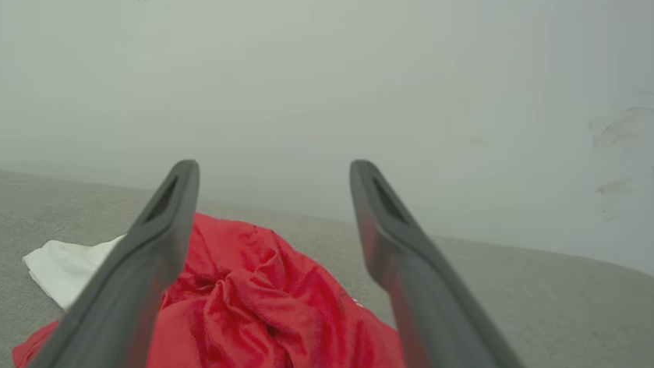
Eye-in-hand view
more distant: the point at <604, 4> or the point at <6, 281>:
the point at <604, 4>
the point at <105, 50> depth estimate:
0.593 metres
nearest to cam (the point at <22, 164>|the point at <394, 67>):
the point at <394, 67>
distance from camera to the point at <539, 228>:
0.664 metres
the point at <464, 137> distance to camera:
0.614 metres
